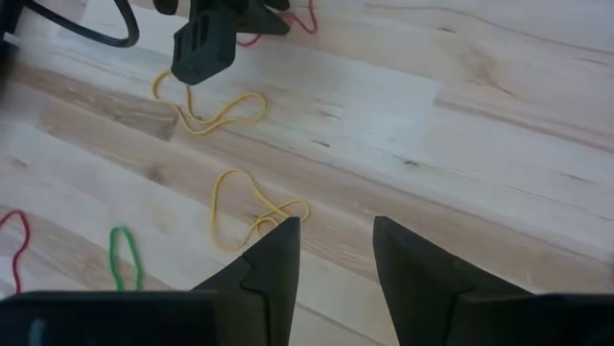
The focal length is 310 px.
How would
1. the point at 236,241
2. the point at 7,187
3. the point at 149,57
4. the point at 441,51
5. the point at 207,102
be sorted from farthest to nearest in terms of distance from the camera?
the point at 7,187 > the point at 149,57 > the point at 207,102 > the point at 236,241 > the point at 441,51

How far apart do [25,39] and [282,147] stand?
385 mm

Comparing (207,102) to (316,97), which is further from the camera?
(207,102)

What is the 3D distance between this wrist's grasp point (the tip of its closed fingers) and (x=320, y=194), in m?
0.168

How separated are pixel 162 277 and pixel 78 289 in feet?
0.358

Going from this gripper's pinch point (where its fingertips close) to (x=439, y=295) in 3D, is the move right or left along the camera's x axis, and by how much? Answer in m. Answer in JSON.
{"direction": "right", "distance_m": 0.017}

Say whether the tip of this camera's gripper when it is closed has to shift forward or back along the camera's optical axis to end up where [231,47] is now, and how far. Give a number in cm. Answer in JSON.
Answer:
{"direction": "forward", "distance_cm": 10.1}

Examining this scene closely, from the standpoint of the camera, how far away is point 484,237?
241 mm

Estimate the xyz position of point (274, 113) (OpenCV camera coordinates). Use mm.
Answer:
(-31, -58, 297)

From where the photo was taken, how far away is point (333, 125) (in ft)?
0.923

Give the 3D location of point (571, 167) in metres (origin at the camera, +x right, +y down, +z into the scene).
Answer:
(0.197, -0.005, 0.231)

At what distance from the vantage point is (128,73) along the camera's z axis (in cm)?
34.8

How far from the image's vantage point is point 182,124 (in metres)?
0.322

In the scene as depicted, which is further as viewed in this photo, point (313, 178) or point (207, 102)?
point (207, 102)

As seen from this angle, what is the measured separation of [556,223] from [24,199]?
54.2cm

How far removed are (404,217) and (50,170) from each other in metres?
0.399

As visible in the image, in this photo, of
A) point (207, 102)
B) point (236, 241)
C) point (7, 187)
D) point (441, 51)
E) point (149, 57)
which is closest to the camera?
point (441, 51)

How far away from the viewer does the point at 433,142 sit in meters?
0.258

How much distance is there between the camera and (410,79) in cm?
26.8

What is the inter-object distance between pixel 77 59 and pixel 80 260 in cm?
23.7

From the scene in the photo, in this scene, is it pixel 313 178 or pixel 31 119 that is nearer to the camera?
pixel 313 178

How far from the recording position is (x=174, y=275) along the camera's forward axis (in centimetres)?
30.6

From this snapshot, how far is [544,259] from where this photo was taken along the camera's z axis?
22.9cm

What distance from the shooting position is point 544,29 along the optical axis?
0.803 feet

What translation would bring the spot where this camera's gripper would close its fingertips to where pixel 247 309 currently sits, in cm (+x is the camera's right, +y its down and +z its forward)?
(-2.0, 0.2, -6.3)

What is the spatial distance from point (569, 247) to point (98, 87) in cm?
48.0

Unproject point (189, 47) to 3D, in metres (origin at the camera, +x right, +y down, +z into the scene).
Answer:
(-0.082, -0.088, 0.213)
